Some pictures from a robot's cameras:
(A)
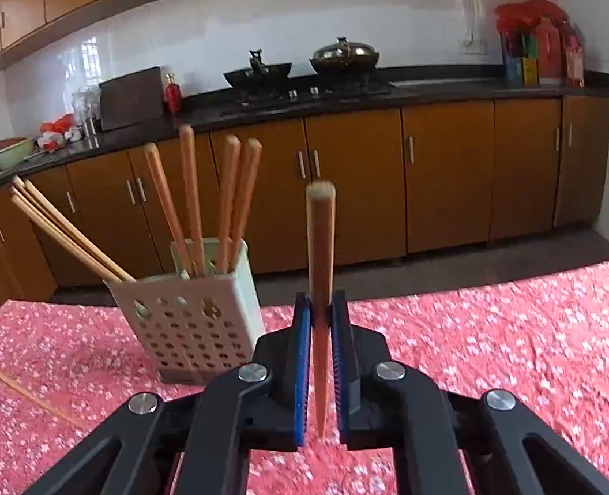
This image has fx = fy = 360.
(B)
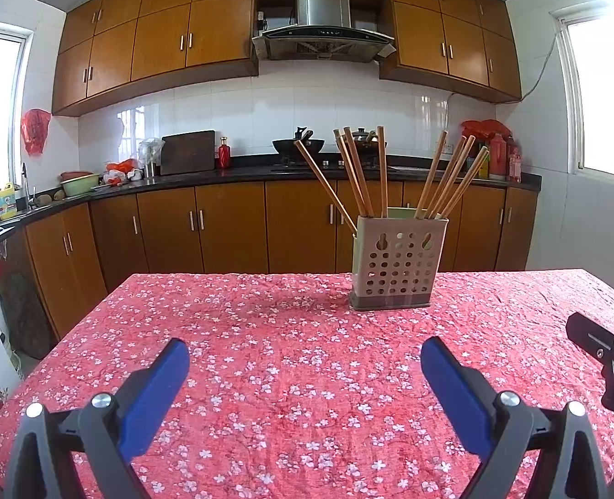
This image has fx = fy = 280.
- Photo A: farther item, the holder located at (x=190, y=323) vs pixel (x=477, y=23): pixel (x=477, y=23)
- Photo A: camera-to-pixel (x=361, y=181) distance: 1.39 m
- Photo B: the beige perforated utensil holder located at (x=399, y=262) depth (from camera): 0.38 m
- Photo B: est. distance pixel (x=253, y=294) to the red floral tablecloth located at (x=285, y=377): 0.20 m
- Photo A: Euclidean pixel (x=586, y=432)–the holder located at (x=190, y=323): 0.38 m
